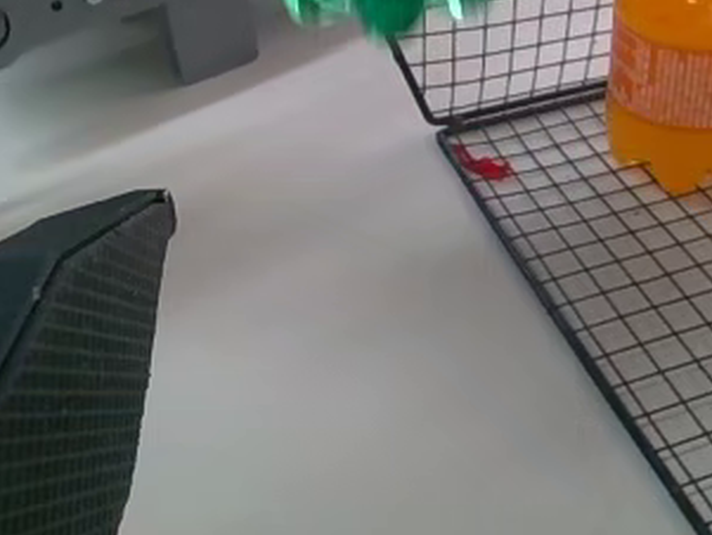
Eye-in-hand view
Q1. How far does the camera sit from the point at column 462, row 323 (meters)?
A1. 0.307m or so.

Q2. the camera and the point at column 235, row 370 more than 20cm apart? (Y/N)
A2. Y.

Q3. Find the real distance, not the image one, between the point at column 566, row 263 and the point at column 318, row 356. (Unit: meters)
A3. About 0.091m.

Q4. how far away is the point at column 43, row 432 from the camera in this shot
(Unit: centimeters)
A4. Roughly 7.0cm.

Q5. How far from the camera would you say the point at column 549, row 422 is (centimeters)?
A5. Its depth is about 27.4cm.

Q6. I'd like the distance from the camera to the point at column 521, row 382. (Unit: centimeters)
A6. Estimated at 28.6cm.

